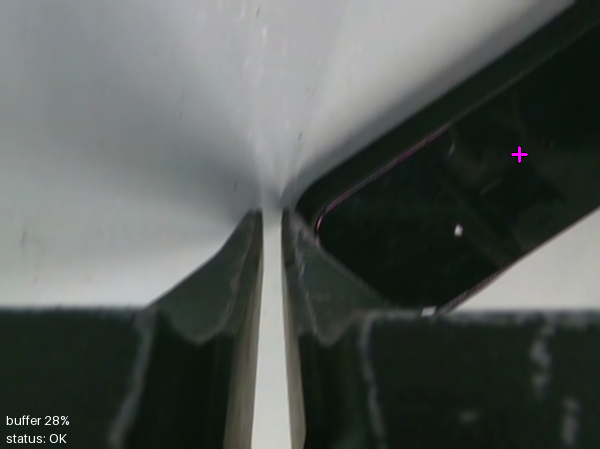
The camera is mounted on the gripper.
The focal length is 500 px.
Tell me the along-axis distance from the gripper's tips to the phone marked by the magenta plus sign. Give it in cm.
1.6

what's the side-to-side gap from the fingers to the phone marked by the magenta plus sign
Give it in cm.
7.8 right

